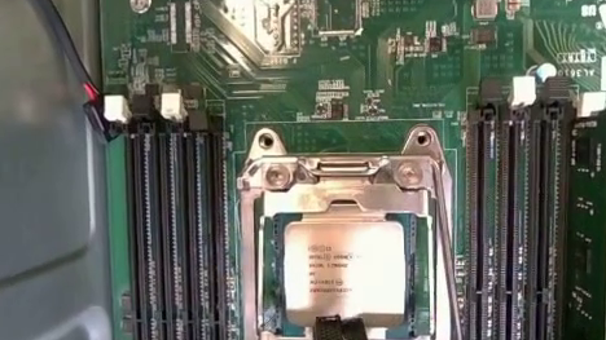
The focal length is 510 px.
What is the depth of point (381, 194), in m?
0.178
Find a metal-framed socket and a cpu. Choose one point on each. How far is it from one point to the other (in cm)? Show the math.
Metal-framed socket: at (263, 182), depth ≈ 18.4 cm
Cpu: at (342, 269), depth ≈ 18.0 cm
Offset across the image ≈ 4.2 cm
Depth offset = 18.4 - 18.0 = 0.4 cm
Total distance = sqrt(offset across the image^2 + depth offset^2) = sqrt(4.2^2 + 0.4^2) = 4.2 cm
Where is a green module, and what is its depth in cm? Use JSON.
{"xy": [591, 259], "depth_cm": 15.6}
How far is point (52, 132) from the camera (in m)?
0.166
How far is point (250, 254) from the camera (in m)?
0.189
